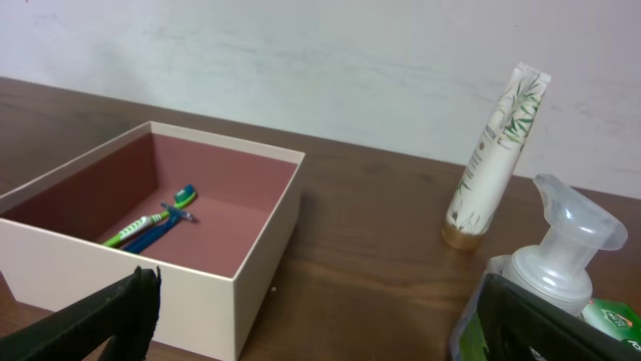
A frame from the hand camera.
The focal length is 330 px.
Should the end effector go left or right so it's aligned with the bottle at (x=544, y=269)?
right
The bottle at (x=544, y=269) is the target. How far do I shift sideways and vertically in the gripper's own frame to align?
12.9 centimetres right and 5.2 centimetres down
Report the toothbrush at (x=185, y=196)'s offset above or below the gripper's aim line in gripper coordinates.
10.8 centimetres down
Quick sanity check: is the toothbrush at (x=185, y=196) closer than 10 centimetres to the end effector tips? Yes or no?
no
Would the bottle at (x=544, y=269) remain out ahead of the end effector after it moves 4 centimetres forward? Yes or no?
yes
